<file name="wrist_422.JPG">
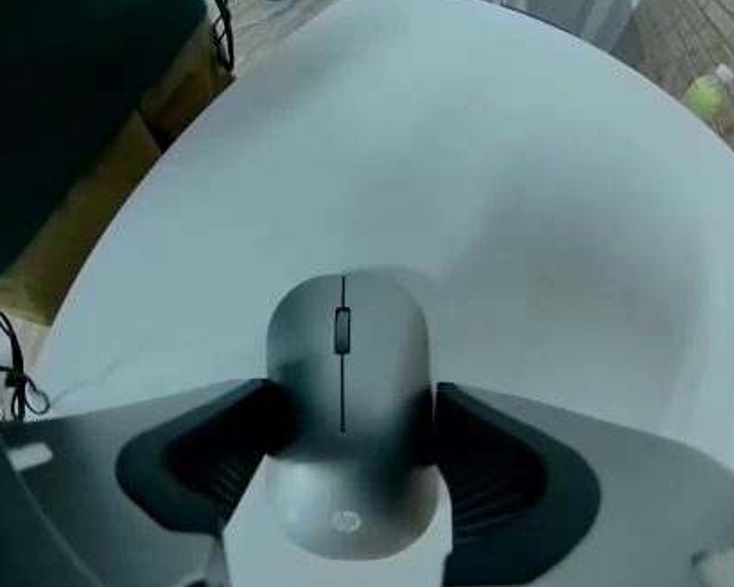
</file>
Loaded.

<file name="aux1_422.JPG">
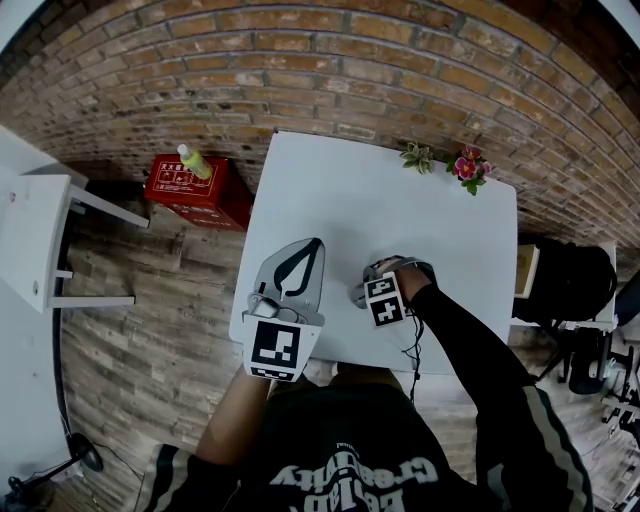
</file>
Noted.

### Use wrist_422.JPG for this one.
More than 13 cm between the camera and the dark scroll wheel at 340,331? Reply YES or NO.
NO.

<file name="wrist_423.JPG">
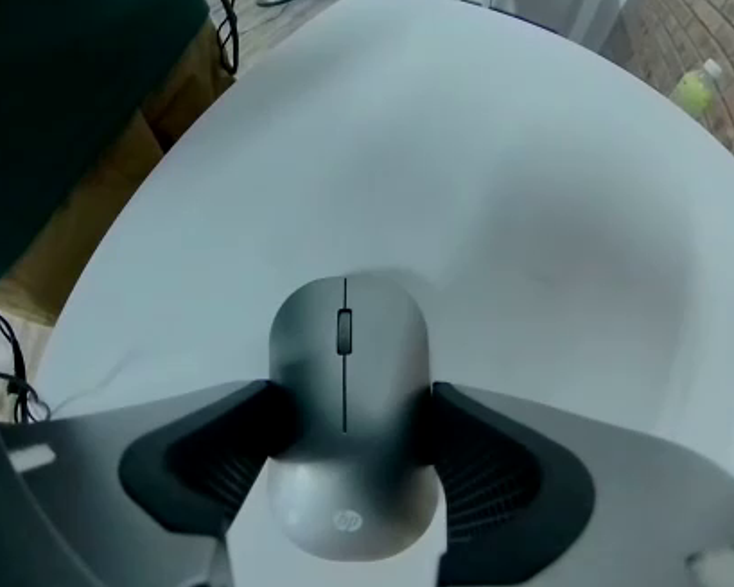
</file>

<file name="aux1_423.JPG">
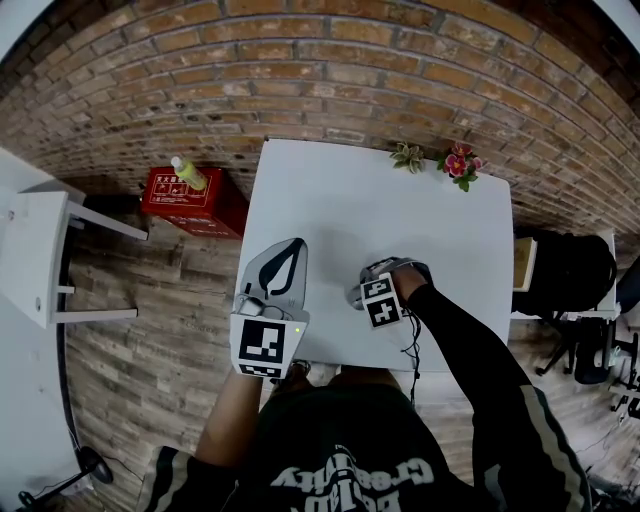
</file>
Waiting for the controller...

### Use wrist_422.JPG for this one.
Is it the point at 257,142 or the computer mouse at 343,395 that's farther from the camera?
point at 257,142

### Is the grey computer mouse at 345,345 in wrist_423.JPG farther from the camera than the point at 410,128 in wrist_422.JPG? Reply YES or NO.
NO.

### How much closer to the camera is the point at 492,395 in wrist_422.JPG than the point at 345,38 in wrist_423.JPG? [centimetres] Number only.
7.6

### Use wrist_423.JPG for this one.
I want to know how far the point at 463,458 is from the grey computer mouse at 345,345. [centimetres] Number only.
5.1

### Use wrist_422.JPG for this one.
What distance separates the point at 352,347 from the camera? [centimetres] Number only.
9.3

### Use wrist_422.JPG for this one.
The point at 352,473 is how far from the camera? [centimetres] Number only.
8.3

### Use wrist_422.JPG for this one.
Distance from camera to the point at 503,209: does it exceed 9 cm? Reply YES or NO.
YES.

